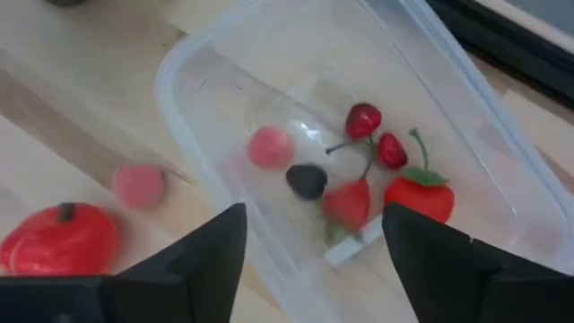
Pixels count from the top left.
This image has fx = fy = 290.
Tell me the distance from the viewpoint to the strawberry @ [349, 205]. A rough figure will do.

20cm

Now determine: the red fruit @ [62, 237] or point [560, 89], which is farther from the camera?

Point [560, 89]

Quick check: how far is the pink ball @ [270, 145] from the red fruit @ [62, 237]? A rough figure will do.

14cm

